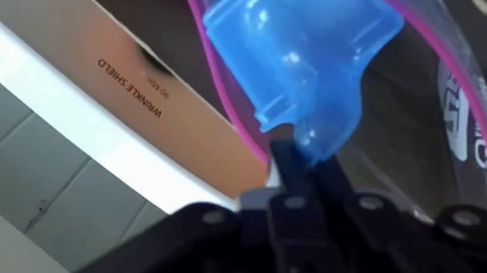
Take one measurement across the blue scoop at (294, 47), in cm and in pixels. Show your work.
Real size ≈ 4.6 cm
Endpoints: (216, 2), (360, 86)
Size in pixels = sqrt((360 - 216)^2 + (86 - 2)^2) = 167 px
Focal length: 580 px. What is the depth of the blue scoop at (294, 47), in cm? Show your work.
Depth = focal length * real size / size in pixels = 580 * 4.6 / 167 = 16.0 cm
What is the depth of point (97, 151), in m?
0.376
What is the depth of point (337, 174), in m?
0.146
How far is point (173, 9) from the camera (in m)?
0.250
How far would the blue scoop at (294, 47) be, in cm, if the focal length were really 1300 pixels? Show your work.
Depth = focal length * real size / size in pixels = 1300 * 4.6 / 167 = 35.8 cm
